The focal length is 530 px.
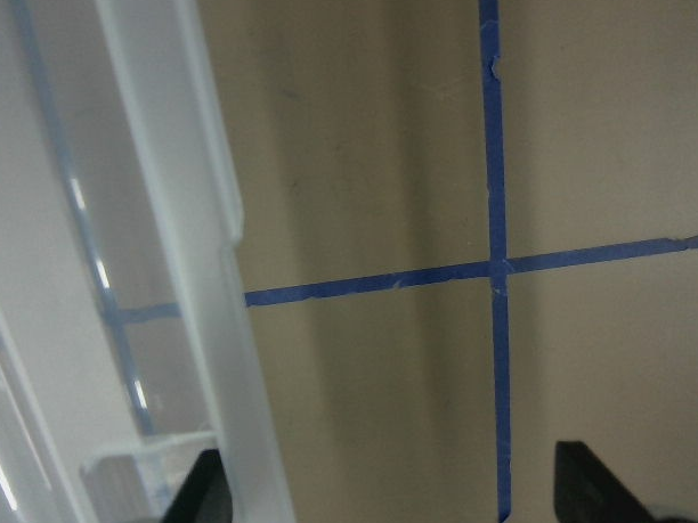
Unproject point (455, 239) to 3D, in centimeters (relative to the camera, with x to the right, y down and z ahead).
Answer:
(6.3, -1.3, 31.3)

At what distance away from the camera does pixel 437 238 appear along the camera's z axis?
0.312m

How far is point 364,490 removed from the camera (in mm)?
371

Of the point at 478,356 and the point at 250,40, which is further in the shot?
the point at 478,356

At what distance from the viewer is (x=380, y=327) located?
1.082ft

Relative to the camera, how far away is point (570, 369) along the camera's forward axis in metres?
0.345

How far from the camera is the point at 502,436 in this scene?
14.18 inches

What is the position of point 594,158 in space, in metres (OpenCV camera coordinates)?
(0.139, -0.058, 0.300)

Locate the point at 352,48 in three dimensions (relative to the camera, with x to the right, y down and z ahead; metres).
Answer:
(0.002, -0.111, 0.277)

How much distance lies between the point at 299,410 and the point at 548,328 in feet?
0.552

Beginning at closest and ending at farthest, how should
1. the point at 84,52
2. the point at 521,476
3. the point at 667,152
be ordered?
the point at 84,52
the point at 667,152
the point at 521,476

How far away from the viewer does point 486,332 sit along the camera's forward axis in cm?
33.3

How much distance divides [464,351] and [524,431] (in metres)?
0.077

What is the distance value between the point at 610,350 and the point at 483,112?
177 mm

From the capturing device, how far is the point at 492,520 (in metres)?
0.384

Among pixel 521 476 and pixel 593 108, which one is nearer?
pixel 593 108

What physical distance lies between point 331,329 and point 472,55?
0.578 feet

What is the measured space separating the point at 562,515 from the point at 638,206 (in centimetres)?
22.8

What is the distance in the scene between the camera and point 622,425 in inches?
14.21

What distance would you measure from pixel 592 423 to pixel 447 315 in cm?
13.4

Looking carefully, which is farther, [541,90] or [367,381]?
[367,381]

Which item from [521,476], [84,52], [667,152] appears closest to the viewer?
[84,52]

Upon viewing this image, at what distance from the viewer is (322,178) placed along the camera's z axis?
298 millimetres
